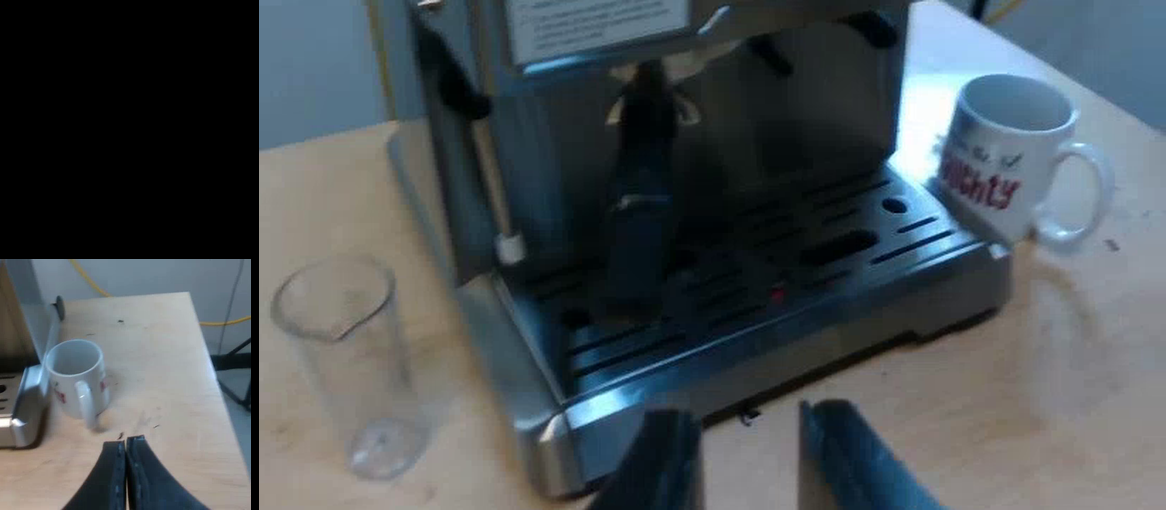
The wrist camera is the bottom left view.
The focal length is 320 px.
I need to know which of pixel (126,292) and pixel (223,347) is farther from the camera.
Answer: pixel (223,347)
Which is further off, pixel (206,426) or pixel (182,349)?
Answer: pixel (182,349)
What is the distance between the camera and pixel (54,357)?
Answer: 47.3 centimeters
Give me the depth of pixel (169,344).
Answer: 61.9 centimeters
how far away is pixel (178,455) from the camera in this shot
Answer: 44.3 centimeters
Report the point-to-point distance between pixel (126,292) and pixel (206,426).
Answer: 91.8 centimeters
